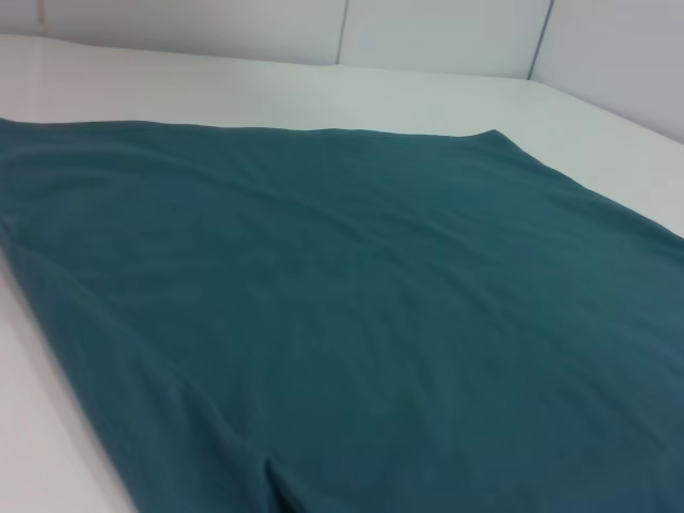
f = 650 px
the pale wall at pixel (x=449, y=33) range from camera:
102.4 cm.
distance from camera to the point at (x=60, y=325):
31.0 cm.
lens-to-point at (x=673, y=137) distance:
93.7 cm.
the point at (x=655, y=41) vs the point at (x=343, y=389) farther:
The point at (x=655, y=41).
